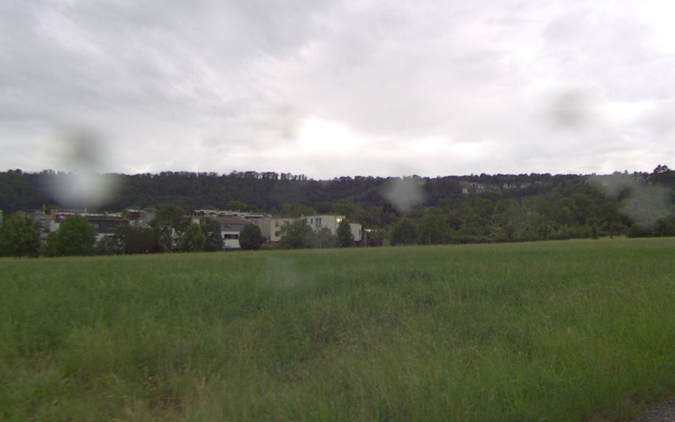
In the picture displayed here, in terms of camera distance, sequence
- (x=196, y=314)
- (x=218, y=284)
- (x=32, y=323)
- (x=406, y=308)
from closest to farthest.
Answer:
(x=32, y=323), (x=196, y=314), (x=406, y=308), (x=218, y=284)

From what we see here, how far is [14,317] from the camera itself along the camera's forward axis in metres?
6.33

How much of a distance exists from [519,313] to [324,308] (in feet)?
8.92

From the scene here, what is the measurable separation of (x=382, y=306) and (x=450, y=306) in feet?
3.39

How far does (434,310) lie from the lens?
7651 mm

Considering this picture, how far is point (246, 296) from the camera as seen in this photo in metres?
8.36

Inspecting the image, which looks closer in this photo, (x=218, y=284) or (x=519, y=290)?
(x=519, y=290)

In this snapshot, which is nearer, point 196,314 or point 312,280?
point 196,314

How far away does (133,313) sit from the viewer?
662 centimetres

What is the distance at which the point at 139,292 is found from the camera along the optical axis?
888cm

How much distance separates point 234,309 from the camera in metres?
7.46

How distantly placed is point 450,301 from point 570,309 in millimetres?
1843

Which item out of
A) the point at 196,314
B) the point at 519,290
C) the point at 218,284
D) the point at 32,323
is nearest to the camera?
the point at 32,323

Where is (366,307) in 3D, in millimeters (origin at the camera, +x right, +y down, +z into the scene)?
(409, 1324, 7559)

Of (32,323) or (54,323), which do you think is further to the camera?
(54,323)

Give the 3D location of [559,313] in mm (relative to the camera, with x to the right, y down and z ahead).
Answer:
(3021, 1344, 7170)

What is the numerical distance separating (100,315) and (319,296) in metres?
3.02

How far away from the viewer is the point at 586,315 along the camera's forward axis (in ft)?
23.4

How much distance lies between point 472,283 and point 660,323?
10.9 feet

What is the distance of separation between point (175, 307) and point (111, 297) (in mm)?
1048

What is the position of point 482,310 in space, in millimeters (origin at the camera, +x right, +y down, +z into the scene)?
(2008, 1331, 7307)

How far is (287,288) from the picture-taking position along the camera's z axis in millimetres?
8965

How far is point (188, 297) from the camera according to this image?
7890mm
